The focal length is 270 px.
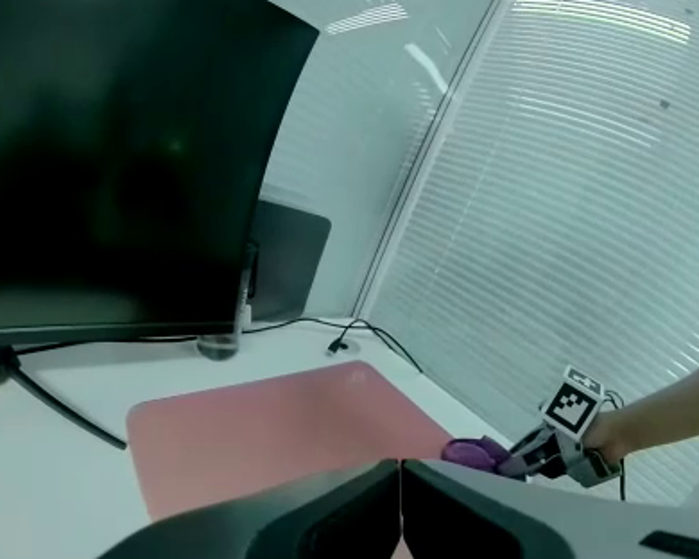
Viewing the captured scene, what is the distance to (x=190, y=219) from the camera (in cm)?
26.8

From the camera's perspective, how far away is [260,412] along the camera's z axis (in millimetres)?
353

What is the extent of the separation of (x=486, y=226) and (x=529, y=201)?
0.369 feet

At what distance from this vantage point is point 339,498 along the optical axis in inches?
2.46

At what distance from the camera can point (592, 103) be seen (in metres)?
0.412

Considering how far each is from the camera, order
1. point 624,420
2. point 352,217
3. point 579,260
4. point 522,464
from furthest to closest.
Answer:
point 352,217
point 579,260
point 522,464
point 624,420

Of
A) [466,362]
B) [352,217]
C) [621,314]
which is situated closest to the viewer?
[621,314]

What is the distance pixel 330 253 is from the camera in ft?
2.212

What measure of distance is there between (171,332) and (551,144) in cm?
75.7

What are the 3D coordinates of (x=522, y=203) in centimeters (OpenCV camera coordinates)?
(37.1, -18.2, 52.4)

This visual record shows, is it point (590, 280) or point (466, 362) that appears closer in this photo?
point (590, 280)

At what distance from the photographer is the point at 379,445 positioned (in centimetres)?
35.4

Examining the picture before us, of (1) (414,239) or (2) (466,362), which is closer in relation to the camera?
(2) (466,362)

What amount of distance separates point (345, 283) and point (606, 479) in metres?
0.693

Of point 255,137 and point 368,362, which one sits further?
point 368,362

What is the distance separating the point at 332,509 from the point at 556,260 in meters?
0.597

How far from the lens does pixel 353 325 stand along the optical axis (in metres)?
0.735

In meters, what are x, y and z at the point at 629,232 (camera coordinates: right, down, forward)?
(0.521, -0.118, 0.358)

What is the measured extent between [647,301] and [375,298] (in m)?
0.673

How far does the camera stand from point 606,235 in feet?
1.282

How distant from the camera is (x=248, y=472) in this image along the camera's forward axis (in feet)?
0.851

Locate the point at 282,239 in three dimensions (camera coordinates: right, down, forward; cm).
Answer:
(-12.4, -7.5, 51.3)

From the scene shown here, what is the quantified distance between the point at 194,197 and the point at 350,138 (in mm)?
405
